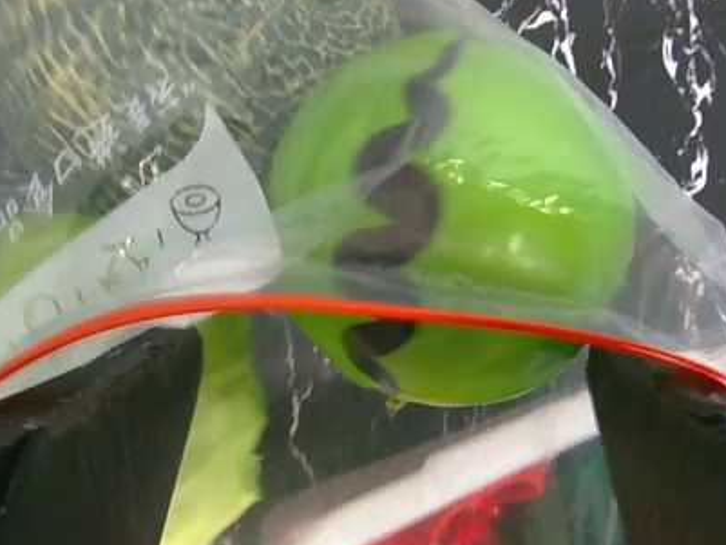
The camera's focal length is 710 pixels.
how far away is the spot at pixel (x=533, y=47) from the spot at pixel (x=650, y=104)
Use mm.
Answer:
112 mm
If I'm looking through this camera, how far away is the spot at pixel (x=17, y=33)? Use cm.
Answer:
24.5 cm
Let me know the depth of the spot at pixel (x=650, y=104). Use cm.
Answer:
41.2 cm
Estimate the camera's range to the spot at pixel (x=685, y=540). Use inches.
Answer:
3.9 in
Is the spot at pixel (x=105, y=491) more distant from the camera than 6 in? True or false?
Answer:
False
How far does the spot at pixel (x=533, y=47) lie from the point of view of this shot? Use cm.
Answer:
34.5 cm
